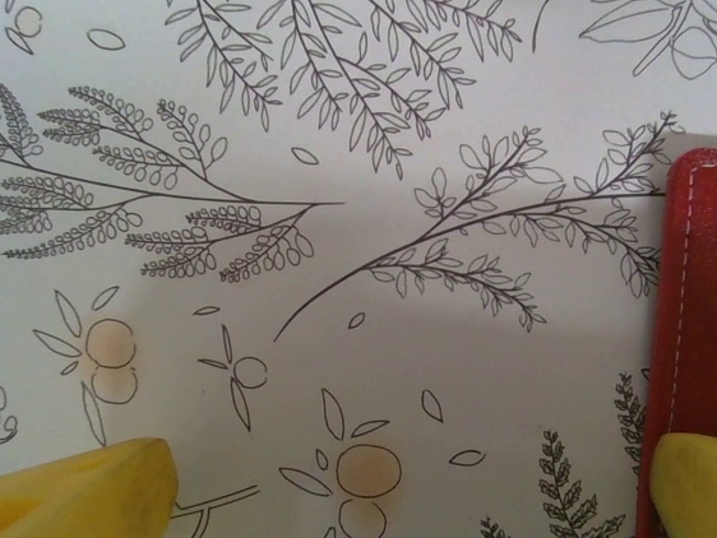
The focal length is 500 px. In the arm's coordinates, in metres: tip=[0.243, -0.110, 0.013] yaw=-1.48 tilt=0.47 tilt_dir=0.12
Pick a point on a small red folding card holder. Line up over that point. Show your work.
Small red folding card holder: at (693, 370)
Going straight down, the gripper lands at: (419, 451)
Offset right in the picture ≈ 0.052 m
Offset up in the picture ≈ 0.016 m
Picture right, in the arm's axes = (cos(yaw), sin(yaw)) = (cos(-1.48), sin(-1.48)) = (0.091, -0.996)
Picture up, in the arm's axes = (-sin(yaw), cos(yaw)) = (0.996, 0.091)
Move = offset right × picture right + offset up × picture up = 0.052 × (0.091, -0.996) + 0.016 × (0.996, 0.091) = (0.021, -0.050) m
New position = tip + move = (0.243, -0.110) + (0.021, -0.050) = (0.264, -0.160) m
Length of the move = √(0.021² + (-0.050)²) = 0.054 m
Lined up to begin with (within 0.02 m)? 0.054 ≥ 0.02, so no
